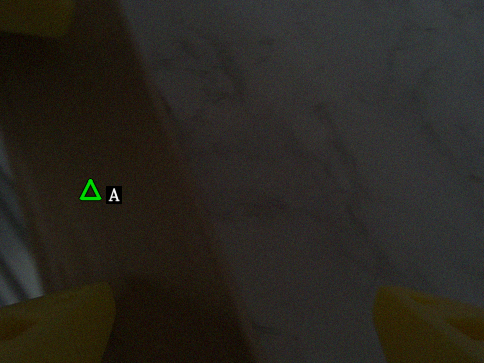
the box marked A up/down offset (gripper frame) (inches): up 1.1
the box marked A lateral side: left
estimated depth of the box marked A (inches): 4.0
